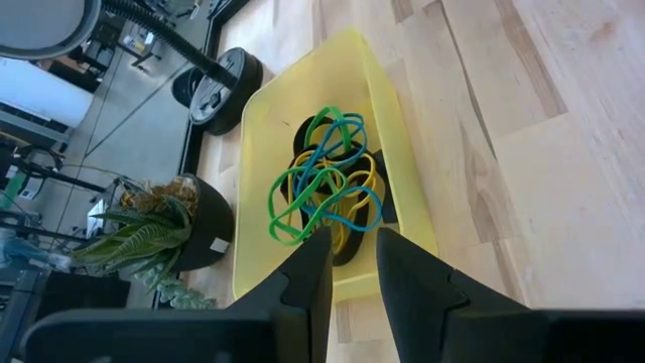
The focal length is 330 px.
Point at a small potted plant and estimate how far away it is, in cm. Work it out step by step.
Pixel: (171, 217)
Edge pixels: (111, 209), (220, 257)
Apparent size = sqrt((220 - 111)^2 + (257 - 209)^2) = 119 px
Real size: about 10.9 cm
Distance = focal length * real size / apparent size = 330 * 10.9 / 119 = 30.2 cm
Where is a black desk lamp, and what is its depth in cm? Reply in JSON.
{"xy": [45, 25], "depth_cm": 28.1}
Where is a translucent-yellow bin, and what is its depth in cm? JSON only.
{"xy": [337, 77], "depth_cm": 28.1}
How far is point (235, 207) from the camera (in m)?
0.364
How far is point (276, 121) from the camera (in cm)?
31.2
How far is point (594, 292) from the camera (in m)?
0.153
